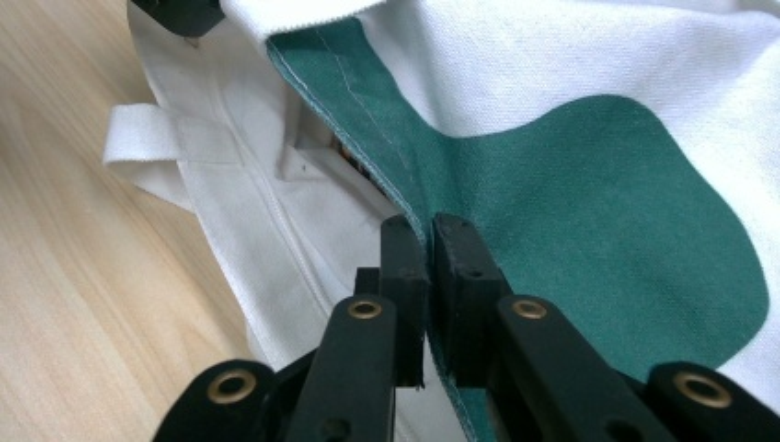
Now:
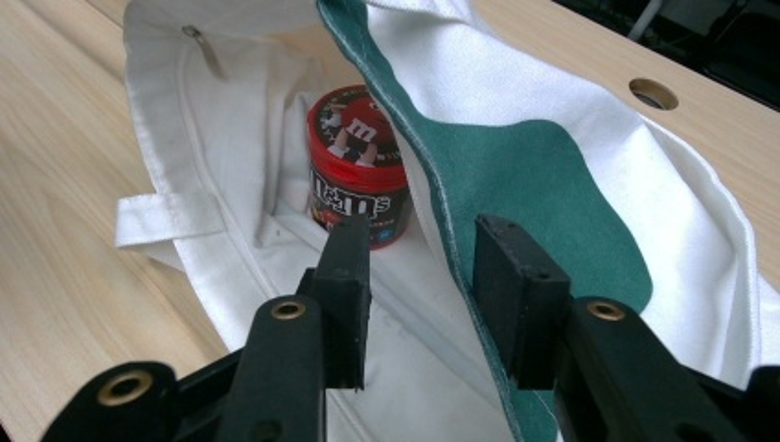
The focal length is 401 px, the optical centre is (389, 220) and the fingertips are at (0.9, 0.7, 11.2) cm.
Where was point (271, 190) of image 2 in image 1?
[294, 122]
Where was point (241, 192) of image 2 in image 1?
[261, 124]
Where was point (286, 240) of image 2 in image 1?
[312, 176]
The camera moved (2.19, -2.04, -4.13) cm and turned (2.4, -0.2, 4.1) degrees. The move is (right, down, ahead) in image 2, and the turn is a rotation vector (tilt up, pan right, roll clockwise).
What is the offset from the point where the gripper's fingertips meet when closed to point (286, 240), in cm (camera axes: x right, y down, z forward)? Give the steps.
Match in image 1: (312, 176)
Lens distortion: small
With the camera's turn undone = (312, 176) rotated by (-2.4, 0.2, -4.1) degrees = (311, 198)
Shift in y = 198 - 240 = -42 px
Pixels from centre = 198 - 220 = -22 px
Depth = (focal length · move down - pixels from centre · move ahead) / shift = (401 · (-2.04) - (-22) · (-4.13)) / (-42) = (-818.04 - 90.86) / (-42) = -908.9 / (-42) = 21.6 cm
Right of the camera = (x - centre x) · depth / focal length = (286 - 389) · 21.6 / 401 = -5.5 cm
Down from the camera = (y - centre y) · depth / focal length = (240 - 220) · 21.6 / 401 = 1.1 cm
From the fingertips = (right, down, depth) - fingertips = (-5.5, 1.1, 21.6) - (0.9, 0.7, 11.2) = (-6.4, 0.4, 10.4) cm
Between the fingers? no
